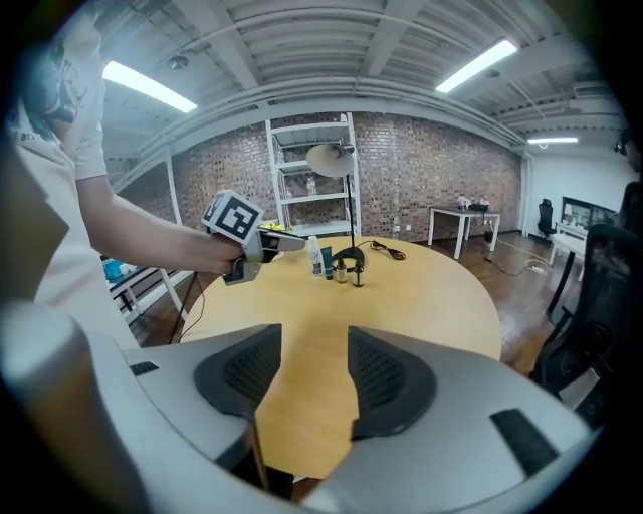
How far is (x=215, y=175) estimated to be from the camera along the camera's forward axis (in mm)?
2174

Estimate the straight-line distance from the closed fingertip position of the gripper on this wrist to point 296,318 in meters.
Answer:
0.273

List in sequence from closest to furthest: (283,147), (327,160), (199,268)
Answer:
(199,268)
(327,160)
(283,147)

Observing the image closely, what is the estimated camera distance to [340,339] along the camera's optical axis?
0.920ft

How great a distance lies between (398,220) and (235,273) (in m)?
2.771

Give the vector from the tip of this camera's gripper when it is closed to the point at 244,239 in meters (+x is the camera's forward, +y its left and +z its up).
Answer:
(0.113, 0.106, 0.072)

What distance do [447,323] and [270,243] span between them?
16.19 inches

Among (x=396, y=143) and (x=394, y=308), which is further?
(x=396, y=143)

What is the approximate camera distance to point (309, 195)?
1.885 m

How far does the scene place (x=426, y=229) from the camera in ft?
8.230

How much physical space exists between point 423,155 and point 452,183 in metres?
0.842

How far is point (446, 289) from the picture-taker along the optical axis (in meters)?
0.356

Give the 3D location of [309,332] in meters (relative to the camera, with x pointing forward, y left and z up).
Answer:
(0.306, 0.018, -0.176)

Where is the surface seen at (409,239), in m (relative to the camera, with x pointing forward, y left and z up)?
(2.568, -1.697, 0.231)

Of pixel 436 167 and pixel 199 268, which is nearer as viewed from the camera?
pixel 199 268

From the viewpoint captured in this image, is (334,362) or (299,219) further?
(299,219)

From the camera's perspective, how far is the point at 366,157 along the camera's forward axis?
84.23 inches

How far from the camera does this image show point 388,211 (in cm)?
241.8

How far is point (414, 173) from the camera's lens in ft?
7.176

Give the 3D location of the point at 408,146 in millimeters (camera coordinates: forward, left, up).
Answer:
(2036, -1529, 1795)

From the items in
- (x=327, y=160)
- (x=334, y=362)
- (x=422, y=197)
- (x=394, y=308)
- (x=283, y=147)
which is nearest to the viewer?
(x=334, y=362)

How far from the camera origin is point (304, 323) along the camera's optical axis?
1.094ft

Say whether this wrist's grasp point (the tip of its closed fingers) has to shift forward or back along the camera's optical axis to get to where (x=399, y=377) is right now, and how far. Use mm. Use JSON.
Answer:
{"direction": "back", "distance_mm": 48}

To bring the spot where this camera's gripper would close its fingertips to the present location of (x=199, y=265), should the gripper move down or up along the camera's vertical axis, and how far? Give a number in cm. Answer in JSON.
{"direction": "up", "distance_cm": 3.1}

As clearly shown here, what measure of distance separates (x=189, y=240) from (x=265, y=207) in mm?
2425

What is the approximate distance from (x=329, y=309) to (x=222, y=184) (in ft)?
9.289

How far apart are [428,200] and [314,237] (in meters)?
2.871
